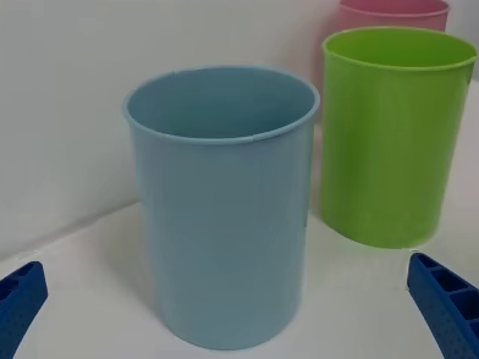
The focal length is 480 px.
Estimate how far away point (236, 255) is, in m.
0.392
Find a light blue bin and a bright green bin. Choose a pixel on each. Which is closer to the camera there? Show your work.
Light blue bin: pixel (224, 181), depth ≈ 35.4 cm
Bright green bin: pixel (391, 119), depth ≈ 49.7 cm
Comparison: 35.4 < 49.7
Answer: light blue bin
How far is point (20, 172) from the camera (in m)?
0.553
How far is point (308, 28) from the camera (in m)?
0.766
